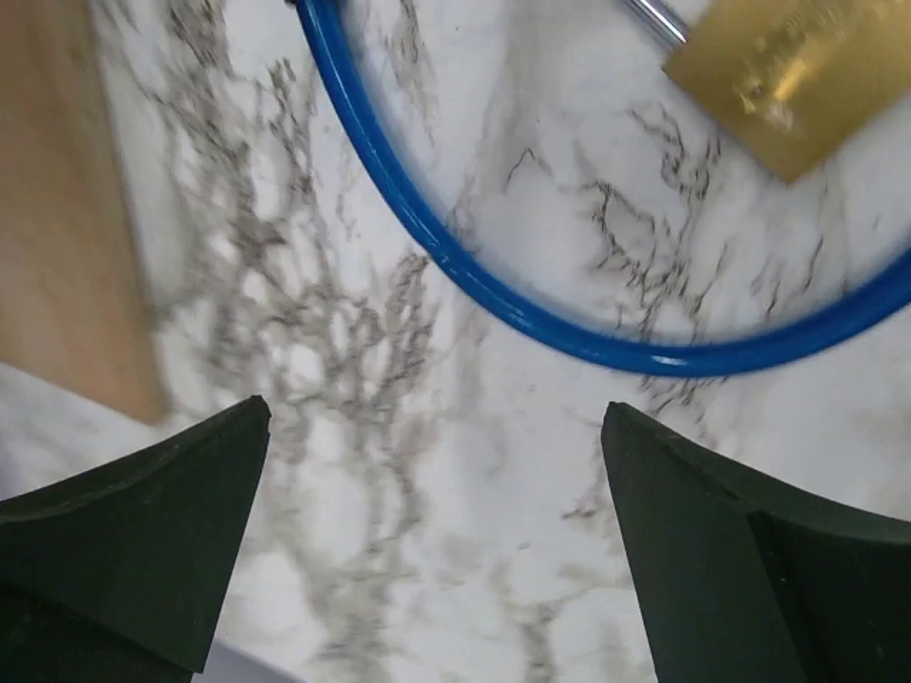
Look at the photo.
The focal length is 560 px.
Forward gap along the gripper's axis between gripper tips and the brass padlock at (792, 74)?
A) 1.4 cm
B) 3.0 cm
C) 6.3 cm
D) 13.5 cm
C) 6.3 cm
Is the brass padlock at (792, 74) left or right of the robot hand?
A) right
B) left
A) right
